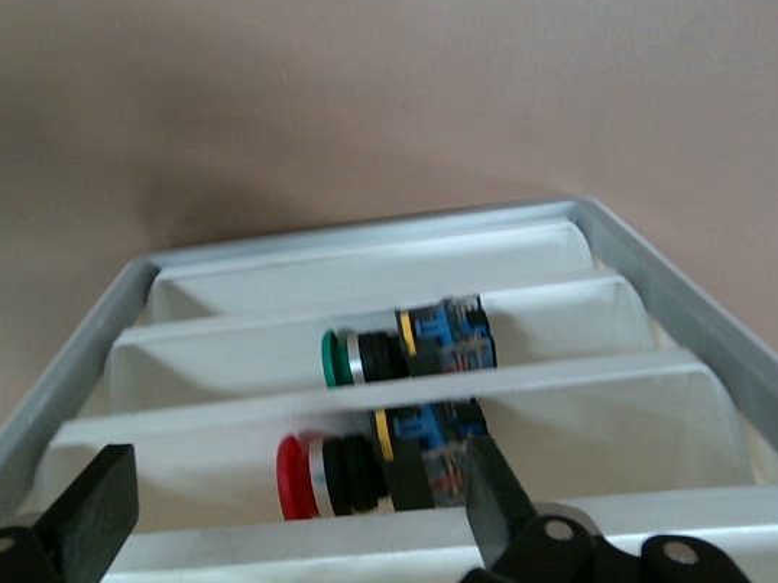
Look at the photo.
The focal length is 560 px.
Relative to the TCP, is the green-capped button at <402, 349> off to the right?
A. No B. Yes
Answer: B
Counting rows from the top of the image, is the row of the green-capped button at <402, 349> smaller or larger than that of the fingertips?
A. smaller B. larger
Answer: A
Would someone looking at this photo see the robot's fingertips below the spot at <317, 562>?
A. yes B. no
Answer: B
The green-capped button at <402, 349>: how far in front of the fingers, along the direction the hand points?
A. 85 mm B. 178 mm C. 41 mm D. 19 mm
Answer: A
